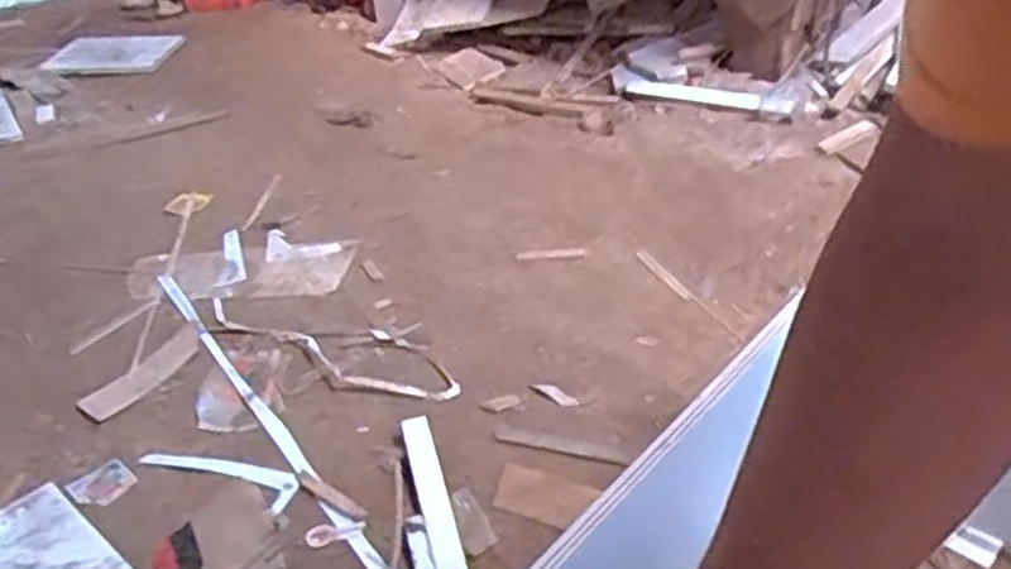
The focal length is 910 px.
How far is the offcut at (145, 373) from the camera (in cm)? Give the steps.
Endpoints: (86, 416), (197, 337)
Real span ~ 20.7 cm
Span in pixels = sqrt((197 - 86)**2 + (416 - 337)**2) = 136 px
Depth = focal length * real span / span in pixels = 910 * 20.7 / 136 = 138.5 cm
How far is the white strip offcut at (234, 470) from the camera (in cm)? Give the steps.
Endpoints: (145, 454), (286, 507)
Real span ~ 19.8 cm
Span in pixels = sqrt((286 - 145)**2 + (507 - 454)**2) = 151 px
Depth = focal length * real span / span in pixels = 910 * 19.8 / 151 = 119.3 cm
